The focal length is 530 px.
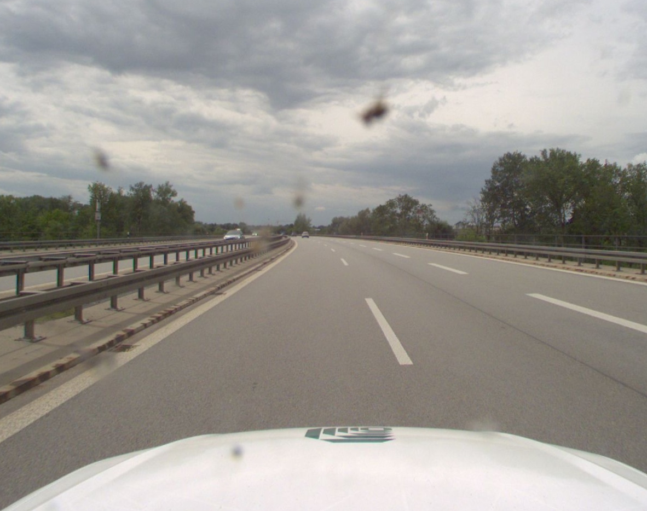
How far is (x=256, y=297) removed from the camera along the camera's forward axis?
1260 cm

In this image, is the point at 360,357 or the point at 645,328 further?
the point at 645,328

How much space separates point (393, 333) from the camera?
7869 millimetres

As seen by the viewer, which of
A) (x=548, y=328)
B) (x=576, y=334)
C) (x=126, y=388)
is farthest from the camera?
(x=548, y=328)

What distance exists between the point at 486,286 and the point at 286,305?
577 cm

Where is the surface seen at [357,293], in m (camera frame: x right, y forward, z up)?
(0.85, 13.09, -0.90)

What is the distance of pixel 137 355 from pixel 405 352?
11.1 ft

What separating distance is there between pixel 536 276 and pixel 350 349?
11450 millimetres

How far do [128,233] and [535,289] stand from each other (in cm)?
4397

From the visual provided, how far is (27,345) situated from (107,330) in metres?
1.36

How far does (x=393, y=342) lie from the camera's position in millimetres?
7239

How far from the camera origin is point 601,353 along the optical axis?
6324 mm

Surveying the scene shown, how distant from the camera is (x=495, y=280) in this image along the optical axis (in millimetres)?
15454

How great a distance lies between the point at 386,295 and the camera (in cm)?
1239

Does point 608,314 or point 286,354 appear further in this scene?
point 608,314

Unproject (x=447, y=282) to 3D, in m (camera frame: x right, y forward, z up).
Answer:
(3.60, 15.23, -0.75)

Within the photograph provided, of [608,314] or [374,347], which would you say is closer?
[374,347]

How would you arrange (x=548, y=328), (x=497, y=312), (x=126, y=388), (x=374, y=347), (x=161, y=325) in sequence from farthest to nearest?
(x=497, y=312)
(x=161, y=325)
(x=548, y=328)
(x=374, y=347)
(x=126, y=388)

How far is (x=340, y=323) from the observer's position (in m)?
8.90

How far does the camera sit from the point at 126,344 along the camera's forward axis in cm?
751

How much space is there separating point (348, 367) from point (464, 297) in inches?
263

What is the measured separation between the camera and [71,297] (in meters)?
7.39

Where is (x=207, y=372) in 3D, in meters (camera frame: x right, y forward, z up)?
(-1.24, 5.90, -1.24)
